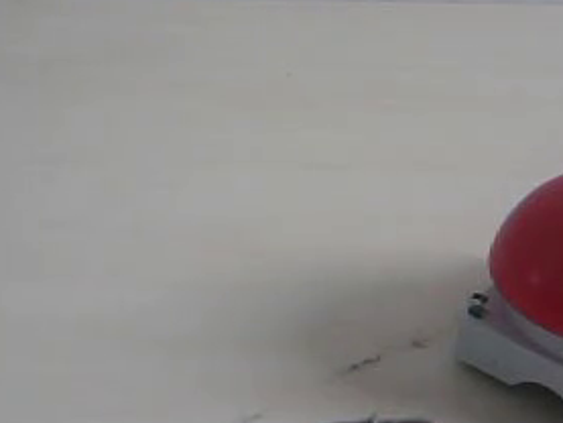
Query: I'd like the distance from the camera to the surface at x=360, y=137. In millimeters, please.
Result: 538
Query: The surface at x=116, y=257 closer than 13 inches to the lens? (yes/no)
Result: No
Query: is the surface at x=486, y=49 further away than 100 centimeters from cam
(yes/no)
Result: No
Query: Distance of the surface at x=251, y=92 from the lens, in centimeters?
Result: 58.4
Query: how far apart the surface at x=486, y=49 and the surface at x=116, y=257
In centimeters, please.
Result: 28.8
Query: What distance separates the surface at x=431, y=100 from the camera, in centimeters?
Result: 56.8
